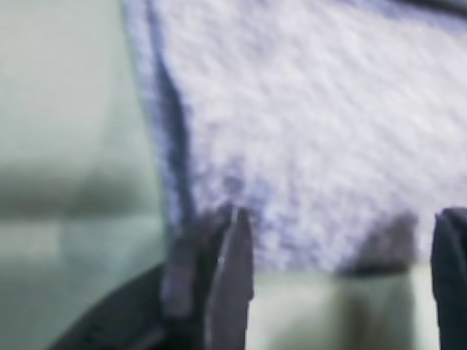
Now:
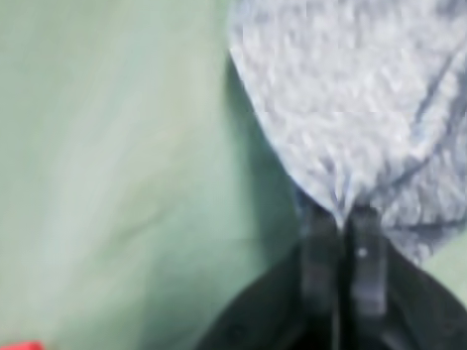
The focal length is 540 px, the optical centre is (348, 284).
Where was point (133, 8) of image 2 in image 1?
out of view
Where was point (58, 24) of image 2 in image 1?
out of view
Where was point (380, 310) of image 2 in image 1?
on the gripper
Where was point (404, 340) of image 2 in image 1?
on the gripper
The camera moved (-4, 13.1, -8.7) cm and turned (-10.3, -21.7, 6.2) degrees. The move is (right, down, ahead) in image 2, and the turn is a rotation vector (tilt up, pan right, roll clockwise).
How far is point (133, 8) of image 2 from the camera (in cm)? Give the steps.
Match in image 1: out of view, so can't triangulate
Depth by eye ≈ 20.7 cm
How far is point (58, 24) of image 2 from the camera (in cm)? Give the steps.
Match in image 1: out of view, so can't triangulate
Depth by eye ≈ 20.6 cm
